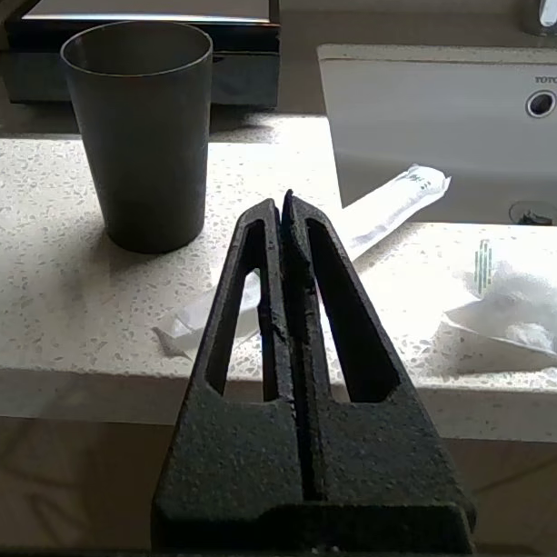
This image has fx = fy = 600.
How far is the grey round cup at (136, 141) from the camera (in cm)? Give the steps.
Physical span: about 13.3 cm
Edges: (136, 21), (136, 251)
Span in the image = 251 - 21 = 230 px
Distance from the camera = focal length * physical span / span in the image = 600 * 13.3 / 230 = 34.7 cm
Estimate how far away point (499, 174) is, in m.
0.68
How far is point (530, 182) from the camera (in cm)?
67.3
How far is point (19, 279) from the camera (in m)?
0.33
